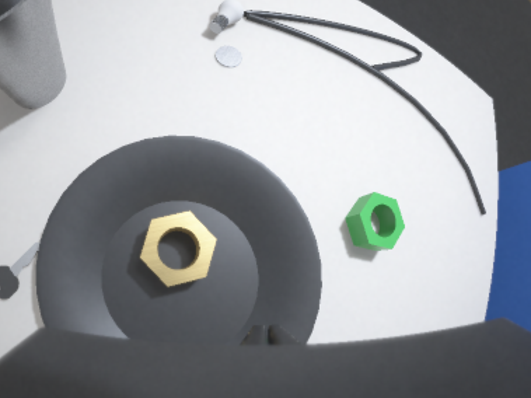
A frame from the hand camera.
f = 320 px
Measured against the claw, the cup lies left.
Reaching the plate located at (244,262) means the fingers travel 0.6 cm to the left, 0.2 cm up and 10.0 cm forward.
For the fingers to line up with the key, the hand should shift 15.7 cm to the left.
Relative to my fingers, the coin is on my left.
Distance from the claw tips to the nut located at (201,237) is estimated at 8.7 cm.
The range from the camera to the cup is 11.3 cm.
